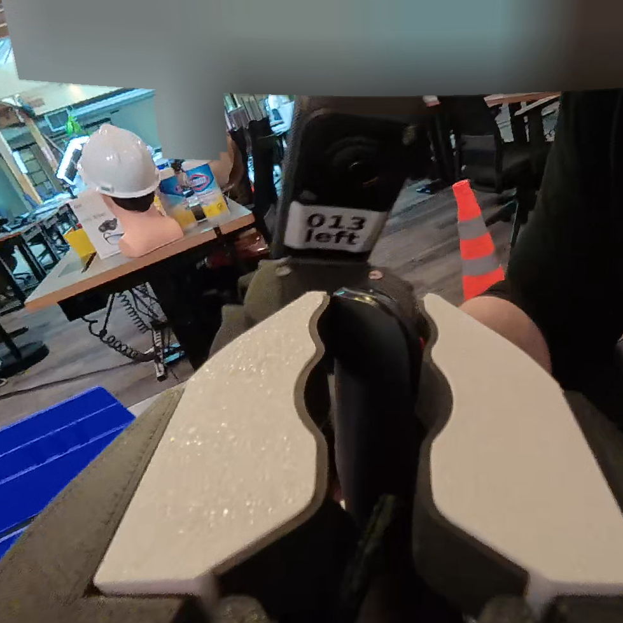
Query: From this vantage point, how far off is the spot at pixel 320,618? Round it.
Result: About 0.11 metres.
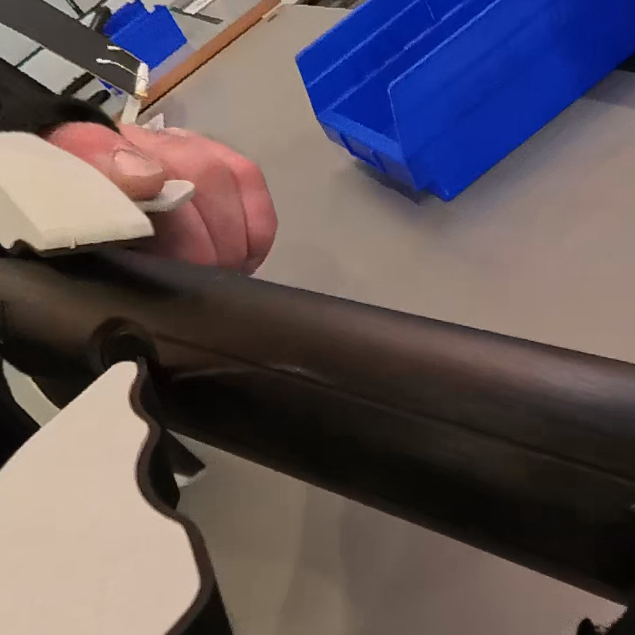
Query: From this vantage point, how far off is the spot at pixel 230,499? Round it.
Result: About 0.37 metres.
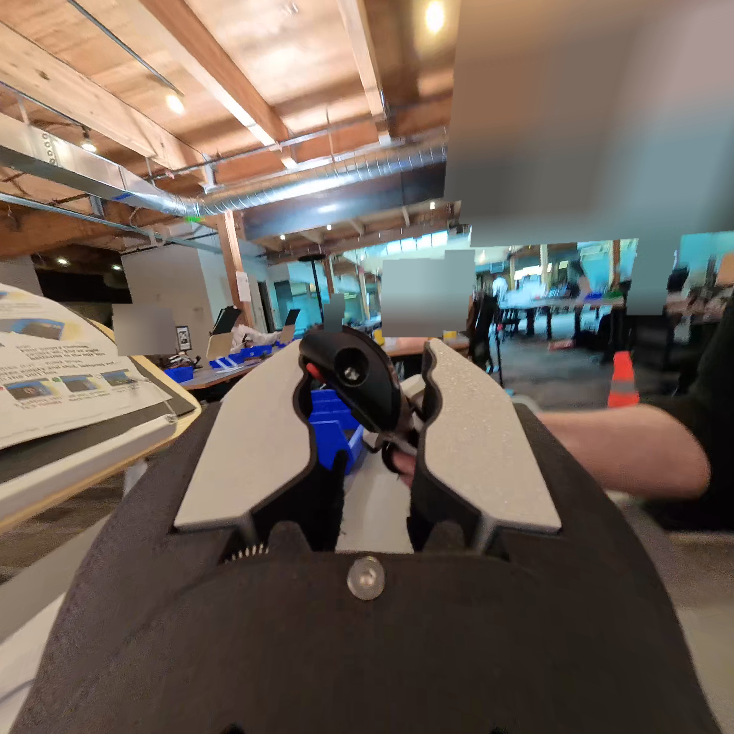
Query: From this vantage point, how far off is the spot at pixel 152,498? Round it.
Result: About 0.06 metres.
